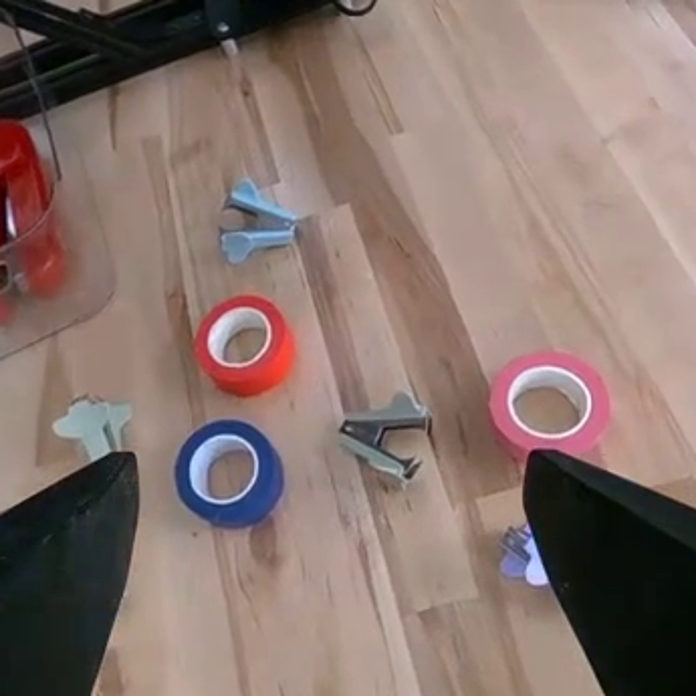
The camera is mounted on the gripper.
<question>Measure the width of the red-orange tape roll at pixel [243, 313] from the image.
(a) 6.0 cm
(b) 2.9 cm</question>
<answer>a</answer>
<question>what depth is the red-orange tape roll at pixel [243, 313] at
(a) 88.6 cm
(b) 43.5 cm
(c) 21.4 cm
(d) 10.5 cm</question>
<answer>b</answer>
